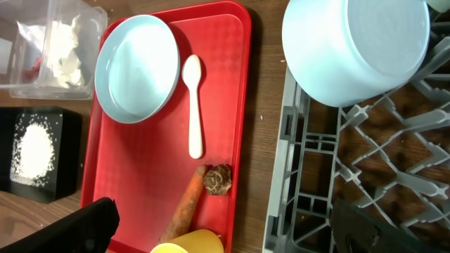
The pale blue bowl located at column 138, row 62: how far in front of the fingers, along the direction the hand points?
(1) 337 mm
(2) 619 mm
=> (1)
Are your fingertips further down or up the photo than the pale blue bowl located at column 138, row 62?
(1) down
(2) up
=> (1)
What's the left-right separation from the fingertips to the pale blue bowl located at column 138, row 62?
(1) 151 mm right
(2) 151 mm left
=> (2)
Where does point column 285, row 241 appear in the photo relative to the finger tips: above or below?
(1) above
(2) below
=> (2)
